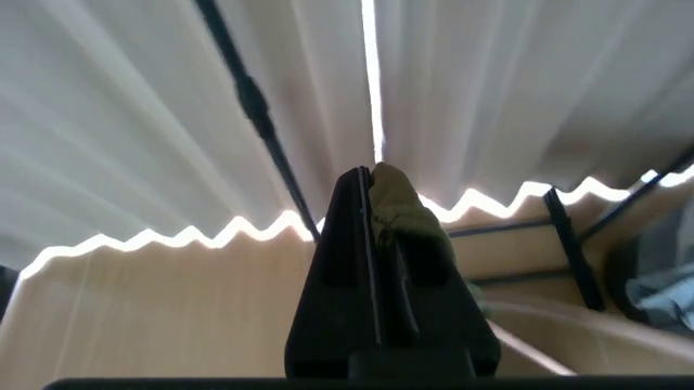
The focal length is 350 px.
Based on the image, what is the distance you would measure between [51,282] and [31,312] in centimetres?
11.1

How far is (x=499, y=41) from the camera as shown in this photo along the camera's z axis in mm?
601

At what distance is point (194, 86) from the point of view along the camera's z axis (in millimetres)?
647

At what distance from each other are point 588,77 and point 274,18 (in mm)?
587

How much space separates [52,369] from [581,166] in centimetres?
174.9

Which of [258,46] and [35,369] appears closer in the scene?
[258,46]

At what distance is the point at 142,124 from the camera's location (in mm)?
769

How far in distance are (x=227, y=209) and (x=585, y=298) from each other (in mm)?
1096

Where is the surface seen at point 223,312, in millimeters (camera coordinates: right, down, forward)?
(-385, 385, 1154)

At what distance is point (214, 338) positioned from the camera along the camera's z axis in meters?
1.13

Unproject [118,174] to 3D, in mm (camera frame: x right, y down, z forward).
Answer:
(-546, -46, 867)

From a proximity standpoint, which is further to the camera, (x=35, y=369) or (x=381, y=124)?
(x=35, y=369)

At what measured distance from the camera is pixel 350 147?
2.785ft

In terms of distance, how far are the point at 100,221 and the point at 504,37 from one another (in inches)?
48.26

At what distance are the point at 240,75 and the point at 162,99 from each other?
314mm

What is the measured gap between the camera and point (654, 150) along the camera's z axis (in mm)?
897

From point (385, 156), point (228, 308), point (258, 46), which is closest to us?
point (258, 46)

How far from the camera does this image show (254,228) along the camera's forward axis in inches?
46.76

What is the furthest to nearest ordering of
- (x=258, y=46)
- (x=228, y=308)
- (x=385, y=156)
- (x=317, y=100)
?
(x=228, y=308), (x=385, y=156), (x=317, y=100), (x=258, y=46)

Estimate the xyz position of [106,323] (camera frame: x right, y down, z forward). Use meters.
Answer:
(-0.800, 0.440, 1.203)

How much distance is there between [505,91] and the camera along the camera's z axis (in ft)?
2.32

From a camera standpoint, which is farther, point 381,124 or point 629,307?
point 629,307

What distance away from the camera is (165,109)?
654 millimetres
